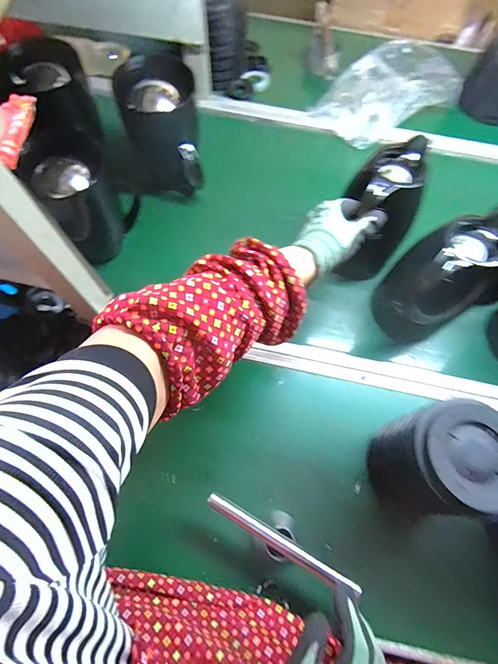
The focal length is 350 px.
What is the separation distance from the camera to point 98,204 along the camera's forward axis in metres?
0.557

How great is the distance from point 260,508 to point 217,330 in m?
0.304

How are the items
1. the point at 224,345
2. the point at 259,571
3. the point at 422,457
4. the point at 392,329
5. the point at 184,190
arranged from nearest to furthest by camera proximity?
the point at 224,345, the point at 422,457, the point at 259,571, the point at 392,329, the point at 184,190

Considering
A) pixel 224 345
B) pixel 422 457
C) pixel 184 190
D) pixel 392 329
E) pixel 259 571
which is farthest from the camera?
pixel 184 190

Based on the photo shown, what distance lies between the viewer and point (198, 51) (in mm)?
709

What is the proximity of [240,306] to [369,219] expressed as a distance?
228 millimetres

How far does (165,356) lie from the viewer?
0.297 meters

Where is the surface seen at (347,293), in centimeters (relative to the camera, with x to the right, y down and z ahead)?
(17.9, -7.0, 63.5)

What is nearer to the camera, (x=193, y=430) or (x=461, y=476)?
(x=461, y=476)

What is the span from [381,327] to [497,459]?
0.289 meters

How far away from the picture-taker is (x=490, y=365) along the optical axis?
1.973 feet

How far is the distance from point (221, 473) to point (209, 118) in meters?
0.694

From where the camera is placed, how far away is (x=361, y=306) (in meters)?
0.632

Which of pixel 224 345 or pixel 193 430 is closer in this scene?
pixel 224 345

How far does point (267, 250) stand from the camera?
14.89 inches

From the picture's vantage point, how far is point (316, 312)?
2.140 ft

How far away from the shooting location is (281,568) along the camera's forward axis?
460mm

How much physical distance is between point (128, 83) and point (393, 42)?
62.9cm

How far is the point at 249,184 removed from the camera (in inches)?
33.72

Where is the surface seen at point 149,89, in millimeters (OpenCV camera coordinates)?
(-159, -388, 560)

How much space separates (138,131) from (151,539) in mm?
643

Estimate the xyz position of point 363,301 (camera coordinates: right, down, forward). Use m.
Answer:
(0.206, -0.055, 0.629)

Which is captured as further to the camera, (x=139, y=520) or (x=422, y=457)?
(x=139, y=520)
